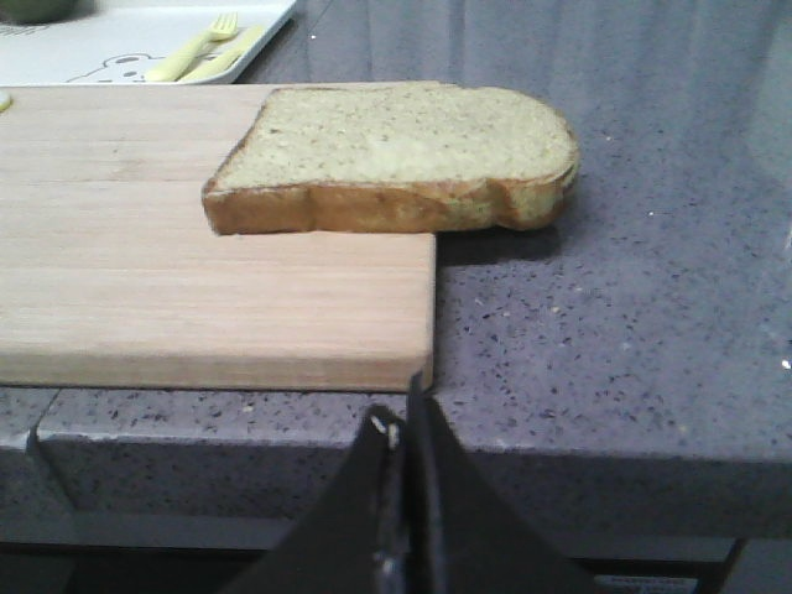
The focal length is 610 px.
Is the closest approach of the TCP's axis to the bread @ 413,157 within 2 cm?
no
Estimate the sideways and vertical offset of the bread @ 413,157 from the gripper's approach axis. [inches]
0.2 in to the right and 1.3 in up
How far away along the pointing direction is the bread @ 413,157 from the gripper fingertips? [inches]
approx. 5.9 in
